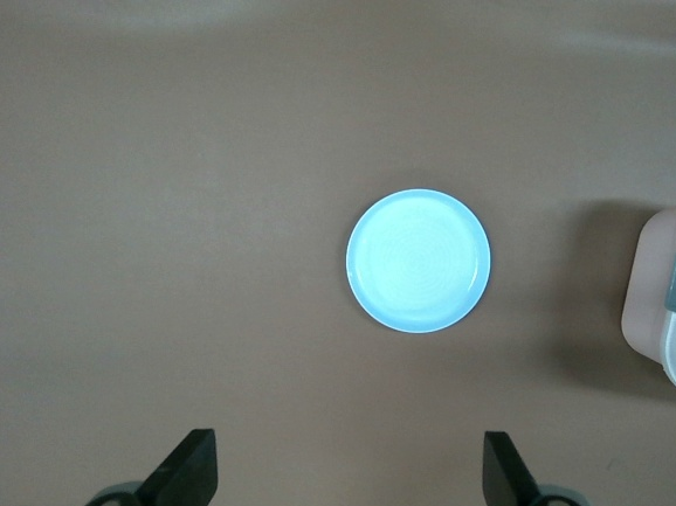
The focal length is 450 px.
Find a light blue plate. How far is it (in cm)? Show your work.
Pixel: (419, 254)
Edge pixels: (346, 261), (489, 261)
Size in the image = 489 - 346 = 143 px
Actual size ≈ 18.6 cm
Depth = focal length * actual size / size in the image = 450 * 18.6 / 143 = 58.5 cm
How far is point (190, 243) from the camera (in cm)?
60.4
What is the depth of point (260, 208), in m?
0.600
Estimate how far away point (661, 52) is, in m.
0.580
